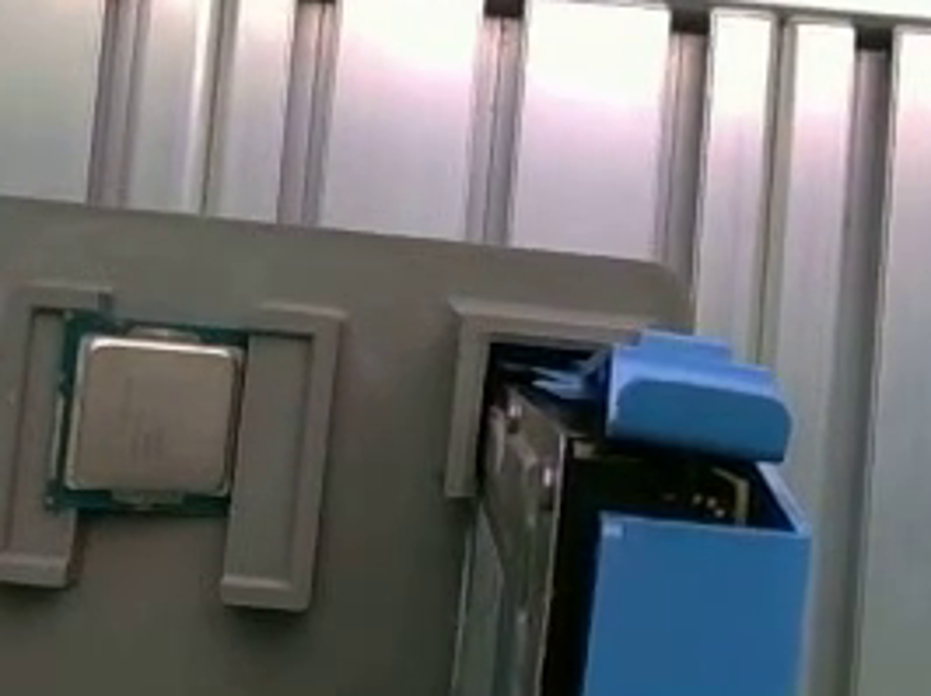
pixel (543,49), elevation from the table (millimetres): 0
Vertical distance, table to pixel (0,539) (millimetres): 16
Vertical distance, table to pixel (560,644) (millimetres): 152
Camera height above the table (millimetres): 289
